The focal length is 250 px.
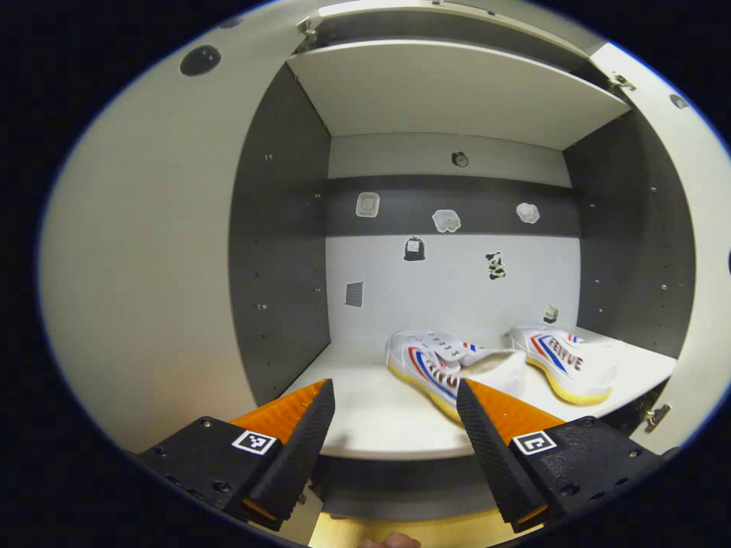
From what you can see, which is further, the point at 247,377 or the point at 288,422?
the point at 247,377

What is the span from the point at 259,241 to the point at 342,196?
23.4 cm

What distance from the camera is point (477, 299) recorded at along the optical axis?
14.54 inches

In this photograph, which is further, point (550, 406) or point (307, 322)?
point (307, 322)

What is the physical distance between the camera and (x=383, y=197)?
0.381m

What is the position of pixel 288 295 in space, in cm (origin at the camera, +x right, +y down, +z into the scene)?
(-8.6, 2.7, 25.7)

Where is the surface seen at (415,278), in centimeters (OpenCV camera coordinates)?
(8.0, 0.9, 38.4)

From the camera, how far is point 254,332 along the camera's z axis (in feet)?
0.583

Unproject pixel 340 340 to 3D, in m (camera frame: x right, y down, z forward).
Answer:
(-0.045, 0.131, 0.409)

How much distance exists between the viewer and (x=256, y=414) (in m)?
0.094

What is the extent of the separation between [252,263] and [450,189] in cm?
32.8

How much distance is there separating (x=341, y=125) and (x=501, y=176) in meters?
0.302

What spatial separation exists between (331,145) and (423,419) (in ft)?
1.583

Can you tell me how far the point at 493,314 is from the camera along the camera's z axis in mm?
364

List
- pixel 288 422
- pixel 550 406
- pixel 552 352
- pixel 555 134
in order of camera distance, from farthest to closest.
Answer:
1. pixel 555 134
2. pixel 552 352
3. pixel 550 406
4. pixel 288 422

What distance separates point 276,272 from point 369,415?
178mm

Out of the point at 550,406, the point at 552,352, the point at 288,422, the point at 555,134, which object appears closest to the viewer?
the point at 288,422

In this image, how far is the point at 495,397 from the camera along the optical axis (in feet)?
0.340

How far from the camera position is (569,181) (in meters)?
0.320

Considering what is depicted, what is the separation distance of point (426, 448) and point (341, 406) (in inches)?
3.82

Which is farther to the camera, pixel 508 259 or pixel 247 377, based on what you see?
pixel 508 259

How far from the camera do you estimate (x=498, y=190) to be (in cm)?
34.7

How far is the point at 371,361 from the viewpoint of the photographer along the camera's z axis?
0.321 metres
